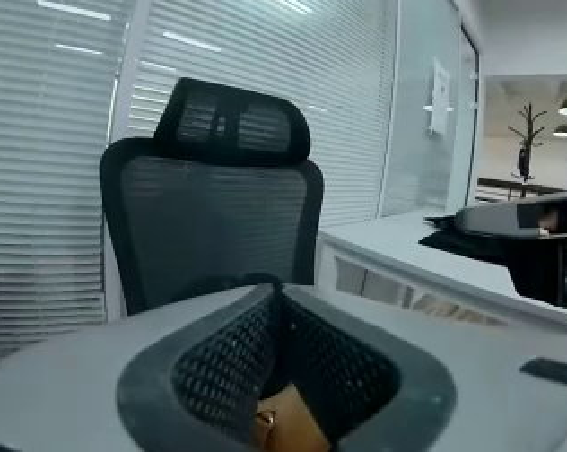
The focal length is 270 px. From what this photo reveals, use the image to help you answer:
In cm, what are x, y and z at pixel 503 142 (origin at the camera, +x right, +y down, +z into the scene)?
(249.4, -79.7, 247.8)

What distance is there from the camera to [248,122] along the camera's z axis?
580 millimetres

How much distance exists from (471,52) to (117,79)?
307.2cm

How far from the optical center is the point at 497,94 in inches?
93.99

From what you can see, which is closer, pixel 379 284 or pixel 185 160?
pixel 185 160

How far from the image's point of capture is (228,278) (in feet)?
1.940

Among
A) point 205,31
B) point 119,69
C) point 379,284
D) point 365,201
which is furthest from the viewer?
point 379,284

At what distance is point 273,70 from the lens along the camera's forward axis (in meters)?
0.699

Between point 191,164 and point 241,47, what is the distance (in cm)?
36.4

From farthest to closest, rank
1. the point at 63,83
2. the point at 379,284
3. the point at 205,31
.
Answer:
1. the point at 379,284
2. the point at 205,31
3. the point at 63,83

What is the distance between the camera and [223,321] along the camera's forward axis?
3.43 inches

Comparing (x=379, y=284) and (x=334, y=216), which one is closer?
(x=334, y=216)

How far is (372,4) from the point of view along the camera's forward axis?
2.903ft

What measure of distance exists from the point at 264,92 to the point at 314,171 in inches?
10.70

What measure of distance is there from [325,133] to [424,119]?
2.938ft

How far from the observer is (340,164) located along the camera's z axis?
3.273 ft

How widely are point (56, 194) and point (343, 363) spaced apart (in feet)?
2.091

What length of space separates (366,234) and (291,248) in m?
0.425

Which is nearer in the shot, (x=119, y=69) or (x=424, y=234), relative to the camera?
(x=119, y=69)

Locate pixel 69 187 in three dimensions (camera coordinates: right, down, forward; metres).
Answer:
(-0.457, -0.059, 0.488)

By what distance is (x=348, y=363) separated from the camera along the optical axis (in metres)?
0.084

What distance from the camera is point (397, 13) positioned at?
1.013 meters

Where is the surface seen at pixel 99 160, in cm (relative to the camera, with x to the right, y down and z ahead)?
(-40.1, -12.4, 51.0)
